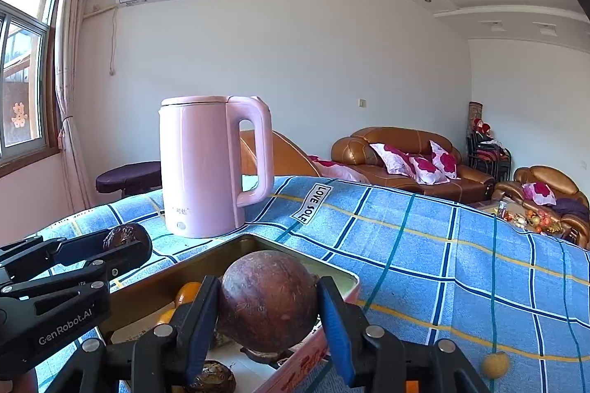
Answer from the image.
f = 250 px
1. Which half of the frame is the better place to drop a tool that must not touch the kettle, right or left?
Right
2. If rows were numbered upward starting from the bottom edge, which of the larger round brown fruit @ (267,299) or the kettle would be in a higher-numbered row?
The kettle
